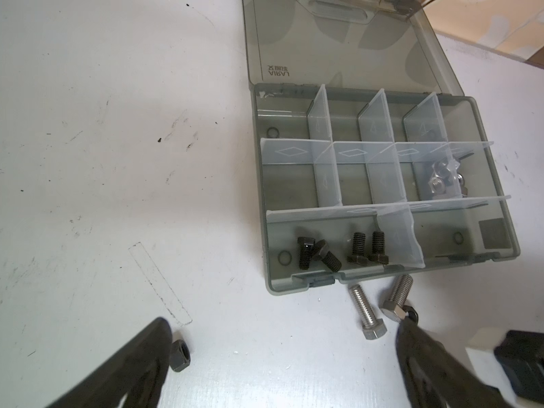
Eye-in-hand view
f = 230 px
Query: Estimate depth: the spot at pixel [251, 282].
[a] 1.3 inches
[b] 2.5 inches
[c] 4.9 inches
[d] 9.5 inches
Result: [d] 9.5 inches
Query: Estimate depth: the spot at pixel [458, 242].
[a] 7.9 inches
[b] 11.4 inches
[c] 16.4 inches
[d] 23.6 inches
Result: [b] 11.4 inches
Query: Estimate depth: the spot at pixel [82, 75].
[a] 16.0 inches
[b] 25.0 inches
[c] 10.3 inches
Result: [c] 10.3 inches
Query: Estimate depth: the spot at pixel [97, 56].
[a] 10.6 inches
[b] 6.3 inches
[c] 17.8 inches
[d] 30.1 inches
Result: [a] 10.6 inches
Query: Estimate depth: the spot at pixel [354, 134].
[a] 18.2 inches
[b] 11.8 inches
Result: [b] 11.8 inches
Query: Estimate depth: the spot at pixel [109, 16].
[a] 5.1 inches
[b] 24.2 inches
[c] 52.7 inches
[d] 11.1 inches
Result: [d] 11.1 inches
Query: Can you tell how far the spot at pixel [510, 257] is from the camera?
[a] 9.4 inches
[b] 5.5 inches
Result: [a] 9.4 inches
